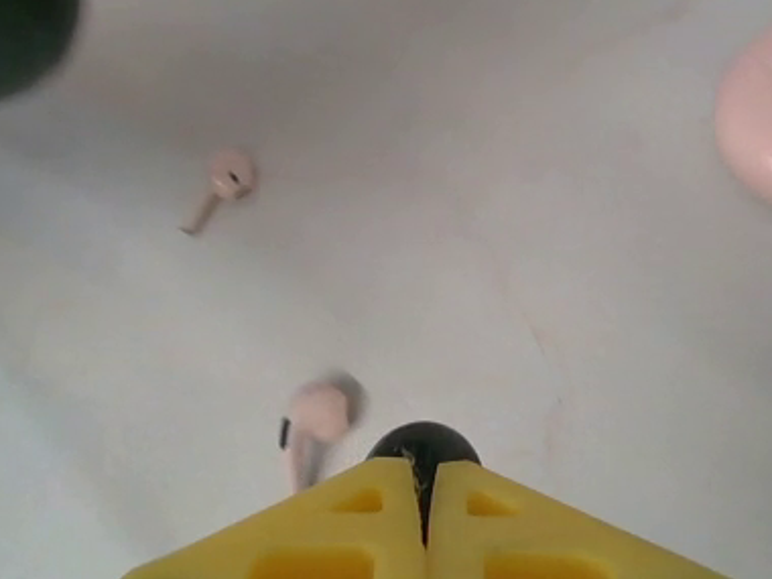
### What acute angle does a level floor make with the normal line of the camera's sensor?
54 degrees

